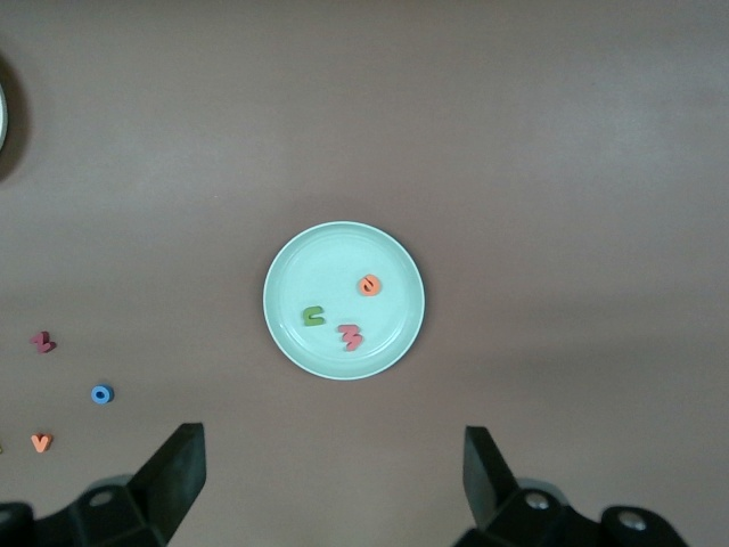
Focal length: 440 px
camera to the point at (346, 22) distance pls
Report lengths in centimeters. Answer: Close to 52 cm.
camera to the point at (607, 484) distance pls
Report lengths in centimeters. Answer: Close to 59 cm.
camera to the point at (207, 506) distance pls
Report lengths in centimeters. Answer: Close to 62 cm.
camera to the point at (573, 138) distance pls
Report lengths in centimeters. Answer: Close to 53 cm.
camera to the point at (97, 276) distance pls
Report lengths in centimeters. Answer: Close to 57 cm.
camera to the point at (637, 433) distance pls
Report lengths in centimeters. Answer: Close to 58 cm.
